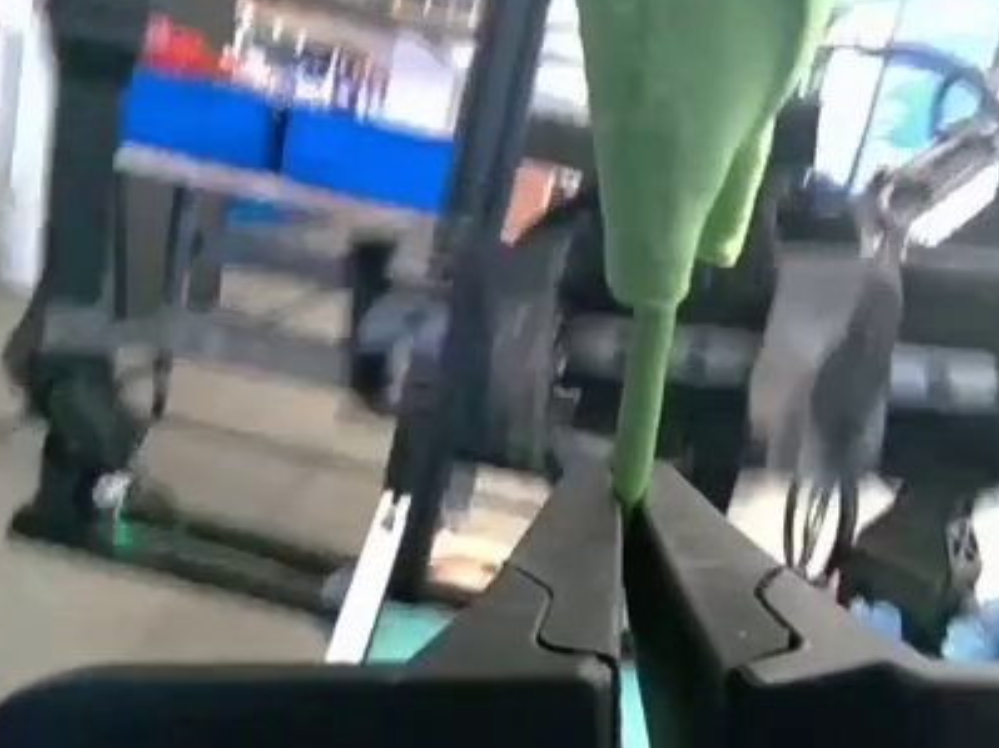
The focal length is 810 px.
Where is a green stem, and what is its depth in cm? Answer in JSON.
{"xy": [652, 318], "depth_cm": 9.2}
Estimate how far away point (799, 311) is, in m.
0.20
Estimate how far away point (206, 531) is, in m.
0.61
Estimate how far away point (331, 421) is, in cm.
306.0
